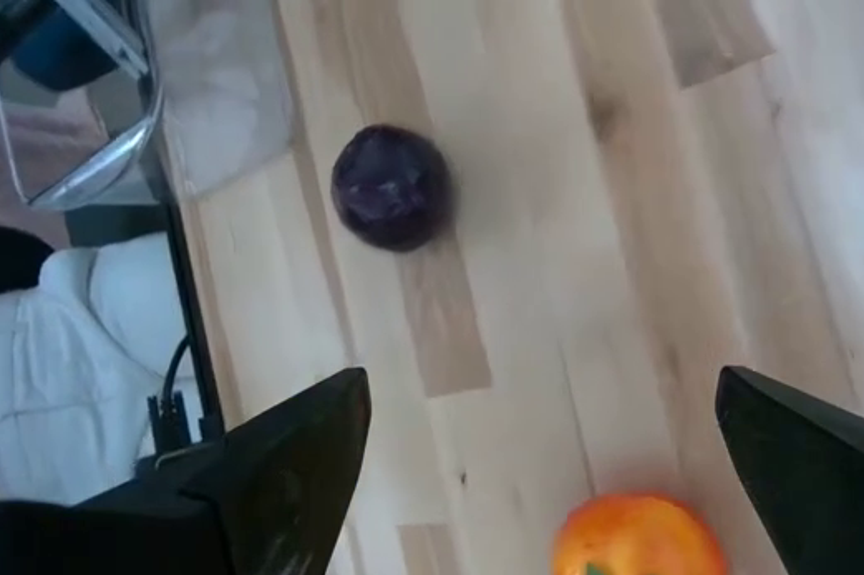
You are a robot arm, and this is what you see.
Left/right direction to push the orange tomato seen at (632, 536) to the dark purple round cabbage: left.
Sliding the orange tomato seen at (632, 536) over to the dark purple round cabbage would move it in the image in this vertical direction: up.
